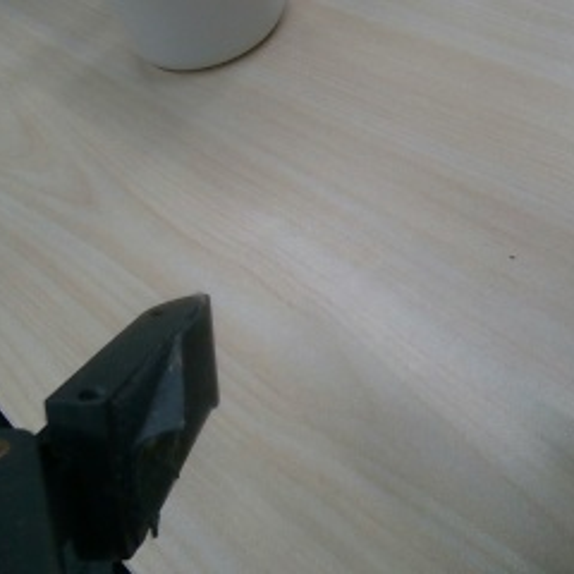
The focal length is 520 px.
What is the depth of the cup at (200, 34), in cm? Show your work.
True size ~ 5.5 cm
Edge pixels: (130, 34), (266, 34)
Size in the image = 266 - 130 = 136 px
Distance from the camera = focal length * true size / size in the image = 520 * 5.5 / 136 = 21.0 cm
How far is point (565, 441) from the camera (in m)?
0.123
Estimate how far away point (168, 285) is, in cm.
16.1
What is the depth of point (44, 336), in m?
0.159
